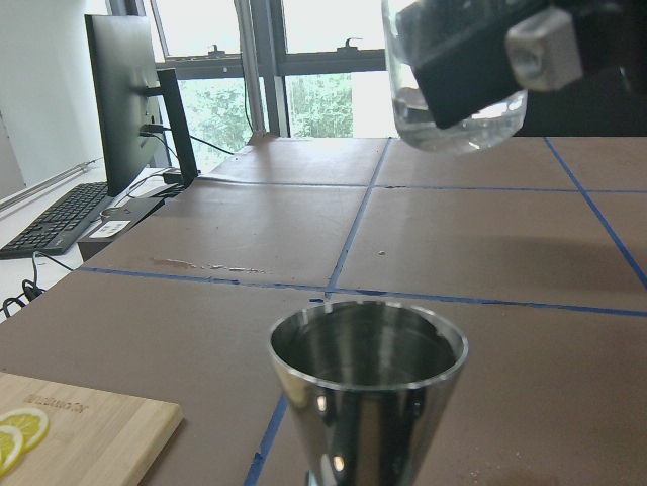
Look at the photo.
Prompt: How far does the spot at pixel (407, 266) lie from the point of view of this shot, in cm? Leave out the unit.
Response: 67.1

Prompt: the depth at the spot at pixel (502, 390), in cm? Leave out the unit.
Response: 45.0

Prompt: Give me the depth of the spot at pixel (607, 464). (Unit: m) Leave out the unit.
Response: 0.372

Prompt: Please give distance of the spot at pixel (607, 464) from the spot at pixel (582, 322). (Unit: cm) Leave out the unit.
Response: 19.6

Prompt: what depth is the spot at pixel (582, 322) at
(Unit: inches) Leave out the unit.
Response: 21.0

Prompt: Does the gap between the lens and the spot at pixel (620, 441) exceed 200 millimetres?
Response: yes

